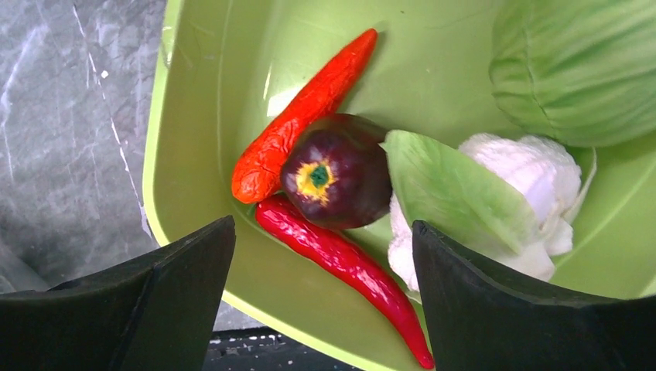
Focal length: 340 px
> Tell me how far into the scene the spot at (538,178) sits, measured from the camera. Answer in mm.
about 141mm
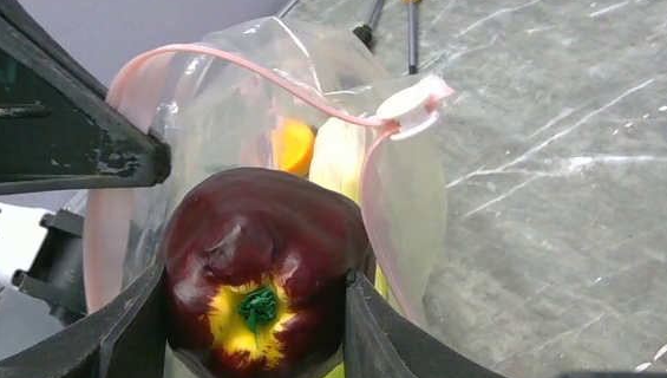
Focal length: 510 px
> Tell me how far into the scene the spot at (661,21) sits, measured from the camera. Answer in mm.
about 387mm
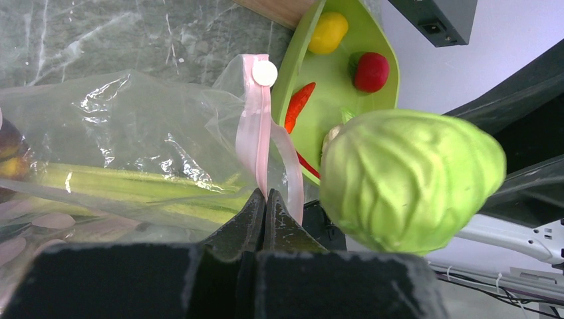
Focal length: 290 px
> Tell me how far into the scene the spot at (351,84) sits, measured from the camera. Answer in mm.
about 628mm
